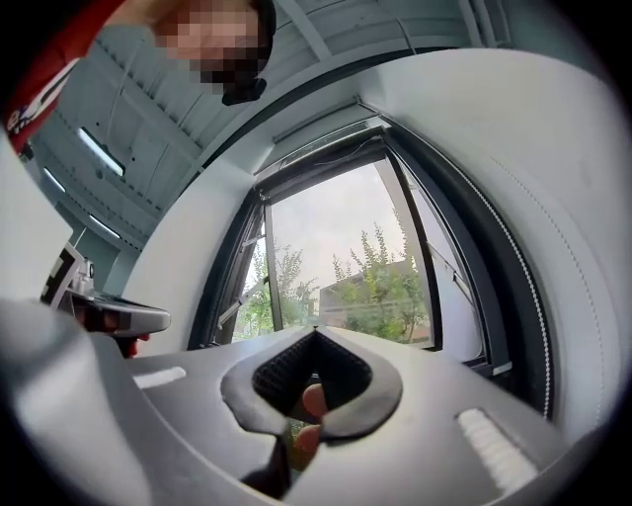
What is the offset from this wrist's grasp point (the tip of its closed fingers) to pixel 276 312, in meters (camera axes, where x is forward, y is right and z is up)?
(0.578, -0.177, -0.231)

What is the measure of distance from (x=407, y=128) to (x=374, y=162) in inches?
9.27

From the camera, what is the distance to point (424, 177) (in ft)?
0.950

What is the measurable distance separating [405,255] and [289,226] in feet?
1.744

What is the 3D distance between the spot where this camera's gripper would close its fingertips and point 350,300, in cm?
48.8

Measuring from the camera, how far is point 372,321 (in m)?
0.508

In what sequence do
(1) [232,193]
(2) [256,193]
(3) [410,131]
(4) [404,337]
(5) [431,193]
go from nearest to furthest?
(5) [431,193] → (3) [410,131] → (4) [404,337] → (1) [232,193] → (2) [256,193]

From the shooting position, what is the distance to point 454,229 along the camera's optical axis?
20.6 centimetres

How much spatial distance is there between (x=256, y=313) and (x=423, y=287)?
66.7 cm

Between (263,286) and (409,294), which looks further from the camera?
(263,286)

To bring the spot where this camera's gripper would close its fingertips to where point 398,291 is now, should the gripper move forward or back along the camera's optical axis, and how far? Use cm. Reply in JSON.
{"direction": "forward", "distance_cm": 38.1}

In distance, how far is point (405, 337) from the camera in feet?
1.462

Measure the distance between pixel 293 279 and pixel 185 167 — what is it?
88.76 inches

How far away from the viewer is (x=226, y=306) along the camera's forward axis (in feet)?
1.609

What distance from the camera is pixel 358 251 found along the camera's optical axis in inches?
22.37

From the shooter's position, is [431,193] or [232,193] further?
[232,193]

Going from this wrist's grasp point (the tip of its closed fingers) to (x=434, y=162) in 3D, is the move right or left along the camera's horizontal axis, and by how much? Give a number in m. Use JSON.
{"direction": "right", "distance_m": 0.286}

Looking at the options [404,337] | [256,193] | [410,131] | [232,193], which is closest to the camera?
[410,131]

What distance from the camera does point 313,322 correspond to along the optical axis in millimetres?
602

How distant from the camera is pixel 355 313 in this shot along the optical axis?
0.541 m

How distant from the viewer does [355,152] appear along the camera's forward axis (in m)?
0.542

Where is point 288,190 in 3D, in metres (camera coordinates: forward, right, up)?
(0.734, -0.136, 0.328)

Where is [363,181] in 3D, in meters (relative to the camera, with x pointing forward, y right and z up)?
(0.605, 0.214, 0.318)

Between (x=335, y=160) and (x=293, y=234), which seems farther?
(x=293, y=234)

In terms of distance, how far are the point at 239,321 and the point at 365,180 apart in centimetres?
79.4

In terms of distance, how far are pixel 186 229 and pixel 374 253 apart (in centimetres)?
68.1

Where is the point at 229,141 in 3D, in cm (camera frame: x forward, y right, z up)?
(124.1, -90.5, 118.4)
